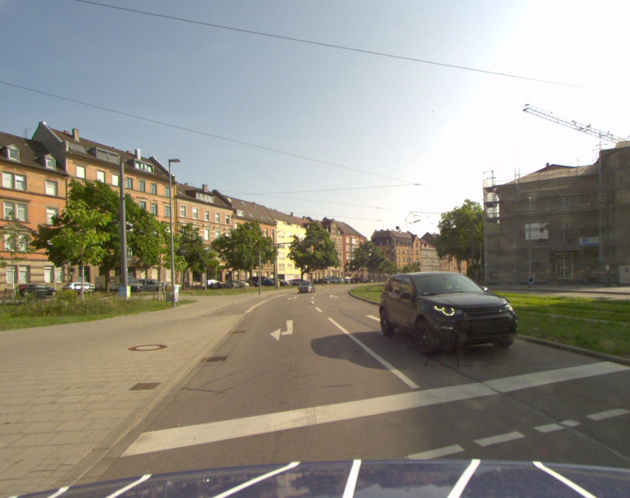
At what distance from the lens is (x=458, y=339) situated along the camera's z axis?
582 cm

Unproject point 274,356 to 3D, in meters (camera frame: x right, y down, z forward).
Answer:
(-0.85, 2.45, 7.89)

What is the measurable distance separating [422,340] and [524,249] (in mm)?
40602

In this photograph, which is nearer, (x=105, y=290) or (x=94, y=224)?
(x=94, y=224)

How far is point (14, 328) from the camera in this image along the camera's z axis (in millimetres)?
12552

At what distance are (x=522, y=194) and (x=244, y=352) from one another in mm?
44205

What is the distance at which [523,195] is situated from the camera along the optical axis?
4036cm

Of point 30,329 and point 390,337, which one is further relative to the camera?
point 30,329

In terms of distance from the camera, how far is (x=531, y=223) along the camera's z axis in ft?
134

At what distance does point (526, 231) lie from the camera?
1568 inches

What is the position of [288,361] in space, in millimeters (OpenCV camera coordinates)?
(-521, 2390, 7366)

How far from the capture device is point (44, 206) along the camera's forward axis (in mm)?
49455

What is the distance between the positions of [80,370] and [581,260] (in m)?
45.4

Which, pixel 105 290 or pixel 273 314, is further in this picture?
pixel 105 290

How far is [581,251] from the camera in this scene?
3630 cm

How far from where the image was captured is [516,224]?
133ft

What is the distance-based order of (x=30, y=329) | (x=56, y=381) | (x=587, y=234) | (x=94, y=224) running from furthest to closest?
(x=587, y=234) > (x=94, y=224) > (x=30, y=329) > (x=56, y=381)

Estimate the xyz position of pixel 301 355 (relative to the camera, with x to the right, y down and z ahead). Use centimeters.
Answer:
(-25, 242, 783)

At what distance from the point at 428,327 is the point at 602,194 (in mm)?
44391

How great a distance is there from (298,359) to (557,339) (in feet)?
19.5

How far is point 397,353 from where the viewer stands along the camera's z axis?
746 cm

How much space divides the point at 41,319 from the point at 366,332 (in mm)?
13806

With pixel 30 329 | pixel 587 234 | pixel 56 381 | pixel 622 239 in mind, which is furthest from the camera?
pixel 587 234
